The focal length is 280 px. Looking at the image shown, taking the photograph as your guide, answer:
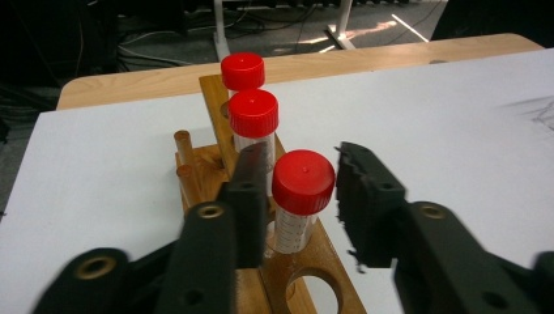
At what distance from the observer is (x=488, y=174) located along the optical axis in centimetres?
27.6

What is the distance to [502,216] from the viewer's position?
24.5 centimetres

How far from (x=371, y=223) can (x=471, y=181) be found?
0.254m

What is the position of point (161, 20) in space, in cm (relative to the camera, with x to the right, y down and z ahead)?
(-61.7, -73.2, 150.3)

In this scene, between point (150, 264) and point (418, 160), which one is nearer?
point (150, 264)

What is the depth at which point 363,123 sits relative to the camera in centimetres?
31.6

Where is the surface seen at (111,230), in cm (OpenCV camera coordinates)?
(-12.5, 5.5, 21.3)

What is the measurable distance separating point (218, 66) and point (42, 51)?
1.137m

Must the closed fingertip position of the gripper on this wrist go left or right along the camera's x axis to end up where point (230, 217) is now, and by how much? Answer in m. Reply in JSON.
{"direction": "left", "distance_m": 0.020}

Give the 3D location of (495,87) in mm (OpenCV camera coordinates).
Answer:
(299, -97, 385)

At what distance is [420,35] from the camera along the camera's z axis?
187.8 centimetres

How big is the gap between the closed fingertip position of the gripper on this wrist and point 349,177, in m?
0.032

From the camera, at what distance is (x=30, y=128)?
111.8 cm

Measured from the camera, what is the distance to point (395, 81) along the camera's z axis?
377mm

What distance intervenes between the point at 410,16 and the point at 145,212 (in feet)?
7.952

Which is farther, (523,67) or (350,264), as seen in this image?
(523,67)

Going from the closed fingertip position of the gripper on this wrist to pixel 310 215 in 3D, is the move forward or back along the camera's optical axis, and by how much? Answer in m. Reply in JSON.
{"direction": "back", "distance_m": 0.025}

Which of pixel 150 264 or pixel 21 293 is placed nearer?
pixel 150 264

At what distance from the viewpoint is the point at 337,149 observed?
28.0 cm

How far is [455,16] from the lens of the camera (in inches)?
51.39

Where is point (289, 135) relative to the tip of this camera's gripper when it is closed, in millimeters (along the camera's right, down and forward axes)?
(3, -31, 182)

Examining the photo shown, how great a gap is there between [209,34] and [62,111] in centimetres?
161.7

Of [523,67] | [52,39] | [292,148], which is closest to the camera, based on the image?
[292,148]

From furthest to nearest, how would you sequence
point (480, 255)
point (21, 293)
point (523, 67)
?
point (523, 67) → point (21, 293) → point (480, 255)

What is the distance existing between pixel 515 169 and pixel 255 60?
0.987ft

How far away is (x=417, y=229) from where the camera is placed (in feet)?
0.201

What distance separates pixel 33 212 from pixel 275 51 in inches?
61.39
